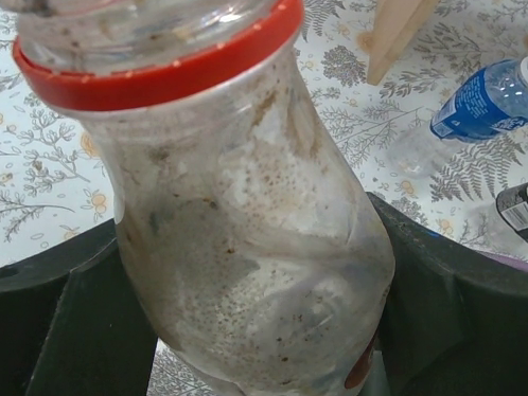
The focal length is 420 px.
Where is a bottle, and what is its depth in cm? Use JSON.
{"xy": [499, 100], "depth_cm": 33.3}
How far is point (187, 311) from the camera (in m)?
0.082
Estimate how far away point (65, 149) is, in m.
0.427
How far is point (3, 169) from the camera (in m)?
0.408
